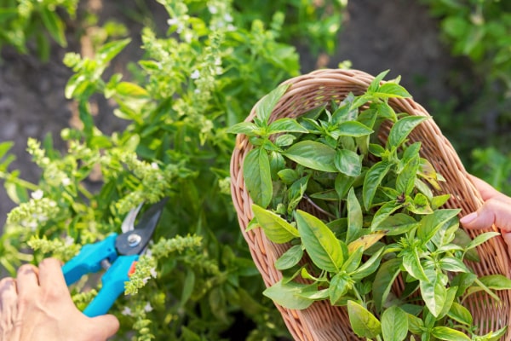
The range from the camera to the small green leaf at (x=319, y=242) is 68.0 cm.
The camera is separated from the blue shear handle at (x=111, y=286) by 75.3 cm.
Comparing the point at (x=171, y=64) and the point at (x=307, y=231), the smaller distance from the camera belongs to the point at (x=307, y=231).
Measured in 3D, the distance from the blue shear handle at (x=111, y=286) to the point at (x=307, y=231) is 19.9 cm.
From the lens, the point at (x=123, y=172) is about 83.0 cm away.
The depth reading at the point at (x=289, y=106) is 75.5 cm.
